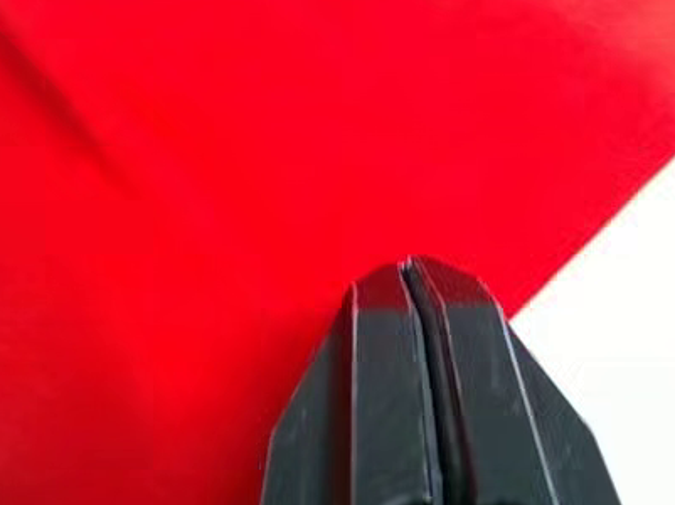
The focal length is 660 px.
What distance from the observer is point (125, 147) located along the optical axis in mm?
106

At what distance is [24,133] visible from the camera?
0.108 metres

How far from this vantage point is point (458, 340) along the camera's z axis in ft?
0.219

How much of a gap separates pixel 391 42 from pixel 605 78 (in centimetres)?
4.0

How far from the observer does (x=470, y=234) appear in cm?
10.3

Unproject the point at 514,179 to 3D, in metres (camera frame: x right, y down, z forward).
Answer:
(0.029, -0.012, 0.108)

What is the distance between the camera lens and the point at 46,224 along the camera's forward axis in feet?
0.334

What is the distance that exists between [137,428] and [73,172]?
42 mm

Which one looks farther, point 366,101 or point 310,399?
point 366,101

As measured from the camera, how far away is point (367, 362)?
0.219 ft

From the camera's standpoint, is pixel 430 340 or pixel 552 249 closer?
pixel 430 340

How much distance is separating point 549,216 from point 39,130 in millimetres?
84

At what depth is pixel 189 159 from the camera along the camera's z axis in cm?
10.7

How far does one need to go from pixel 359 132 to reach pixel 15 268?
0.057 metres

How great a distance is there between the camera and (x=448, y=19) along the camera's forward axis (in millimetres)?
123

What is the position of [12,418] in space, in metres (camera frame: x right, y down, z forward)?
(-0.043, 0.022, 0.089)

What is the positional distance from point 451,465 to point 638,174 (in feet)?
0.240

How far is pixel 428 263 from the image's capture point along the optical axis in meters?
0.084

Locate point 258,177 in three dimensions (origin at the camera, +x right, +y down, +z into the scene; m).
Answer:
(-0.013, -0.012, 0.106)

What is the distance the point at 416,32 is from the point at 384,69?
0.011 metres

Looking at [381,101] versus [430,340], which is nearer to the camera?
[430,340]
